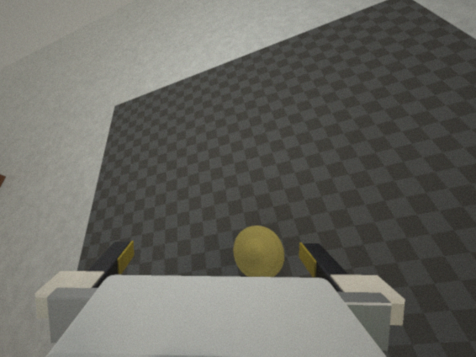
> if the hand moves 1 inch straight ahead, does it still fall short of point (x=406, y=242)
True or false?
true
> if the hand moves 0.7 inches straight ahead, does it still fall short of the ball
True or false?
true
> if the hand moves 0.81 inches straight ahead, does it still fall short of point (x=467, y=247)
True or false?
true
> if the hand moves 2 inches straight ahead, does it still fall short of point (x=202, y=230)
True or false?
true
